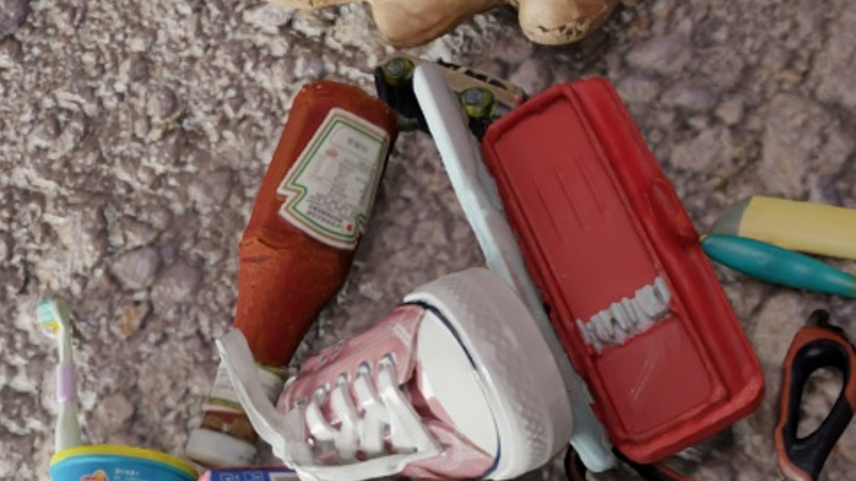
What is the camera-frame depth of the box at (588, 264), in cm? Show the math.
Edge pixels: (431, 66), (645, 464)
True size across the view: about 20.5 cm
Apparent size = sqrt((645 - 431)^2 + (464 - 66)^2) = 452 px
Focal length: about 1620 px
Depth = focal length * true size / apparent size = 1620 * 20.5 / 452 = 73.5 cm
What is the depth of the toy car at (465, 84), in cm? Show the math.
Edge pixels: (372, 73), (526, 98)
True size across the view: about 8.2 cm
Apparent size = sqrt((526 - 372)^2 + (98 - 73)^2) = 156 px
Depth = focal length * true size / apparent size = 1620 * 8.2 / 156 = 85.2 cm
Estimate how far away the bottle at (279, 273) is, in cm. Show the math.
Edge pixels: (358, 87), (206, 468)
True size across the view: about 21.0 cm
Apparent size = sqrt((358 - 206)^2 + (468 - 87)^2) = 410 px
Depth = focal length * true size / apparent size = 1620 * 21.0 / 410 = 83.0 cm
